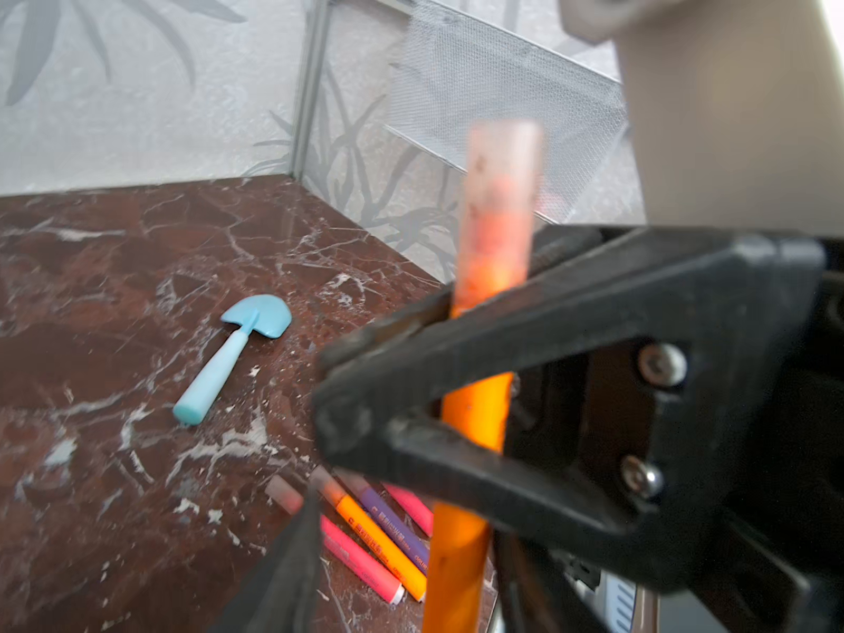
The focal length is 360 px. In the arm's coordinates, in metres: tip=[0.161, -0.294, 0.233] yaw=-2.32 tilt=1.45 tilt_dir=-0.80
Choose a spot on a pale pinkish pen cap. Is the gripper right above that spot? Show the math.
Pale pinkish pen cap: at (280, 491)
Where the gripper would land: (404, 520)
Error right in the image ≈ -0.028 m
Error up in the image ≈ 0.120 m
Image right, in the arm's axes = (cos(yaw), sin(yaw)) = (cos(-2.32), sin(-2.32)) = (-0.681, -0.732)
Image up, in the arm's axes = (-sin(yaw), cos(yaw)) = (0.732, -0.681)
Move = error right × image right + error up × image up = -0.028 × (-0.681, -0.732) + 0.120 × (0.732, -0.681) = (0.107, -0.061) m
Goal = tip + move = (0.161, -0.294) + (0.107, -0.061) = (0.268, -0.355) m
Distance to move = √(0.107² + (-0.061)²) = 0.123 m
Lined up (within 0.02 m)? 0.123 ≥ 0.02, so no
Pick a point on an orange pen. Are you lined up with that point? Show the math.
Orange pen: at (505, 143)
Where the gripper would land: (404, 520)
Error right in the image ≈ -0.012 m (as if seen from straight overhead; perspective puts the point's pixel right of the landing spot)
Error up in the image ≈ 0.024 m
Image right, in the arm's axes = (cos(yaw), sin(yaw)) = (cos(-2.32), sin(-2.32)) = (-0.681, -0.732)
Image up, in the arm's axes = (-sin(yaw), cos(yaw)) = (0.732, -0.681)
Move = error right × image right + error up × image up = -0.012 × (-0.681, -0.732) + 0.024 × (0.732, -0.681) = (0.026, -0.008) m
Goal = tip + move = (0.161, -0.294) + (0.026, -0.008) = (0.187, -0.302) m
Distance to move = √(0.026² + (-0.008)²) = 0.027 m
Lined up (within 0.02 m)? 0.027 ≥ 0.02, so no
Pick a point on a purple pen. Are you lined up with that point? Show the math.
Purple pen: at (406, 542)
Where the gripper would land: (404, 520)
Error right in the image ≈ 0.084 m
Error up in the image ≈ 0.099 m (as if seen from straight overhead; perspective puts the point's pixel below the landing spot)
Image right, in the arm's axes = (cos(yaw), sin(yaw)) = (cos(-2.32), sin(-2.32)) = (-0.681, -0.732)
Image up, in the arm's axes = (-sin(yaw), cos(yaw)) = (0.732, -0.681)
Move = error right × image right + error up × image up = 0.084 × (-0.681, -0.732) + 0.099 × (0.732, -0.681) = (0.015, -0.129) m
Goal = tip + move = (0.161, -0.294) + (0.015, -0.129) = (0.176, -0.423) m
Distance to move = √(0.015² + (-0.129)²) = 0.130 m
Lined up (within 0.02 m)? 0.130 ≥ 0.02, so no
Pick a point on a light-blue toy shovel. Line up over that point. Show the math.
Light-blue toy shovel: at (262, 315)
Where the gripper would land: (404, 520)
Error right in the image ≈ -0.103 m
Error up in the image ≈ 0.309 m
Image right, in the arm's axes = (cos(yaw), sin(yaw)) = (cos(-2.32), sin(-2.32)) = (-0.681, -0.732)
Image up, in the arm's axes = (-sin(yaw), cos(yaw)) = (0.732, -0.681)
Move = error right × image right + error up × image up = -0.103 × (-0.681, -0.732) + 0.309 × (0.732, -0.681) = (0.296, -0.135) m
Goal = tip + move = (0.161, -0.294) + (0.296, -0.135) = (0.457, -0.429) m
Distance to move = √(0.296² + (-0.135)²) = 0.325 m
Already lined up (within 0.02 m)? 0.325 ≥ 0.02, so no
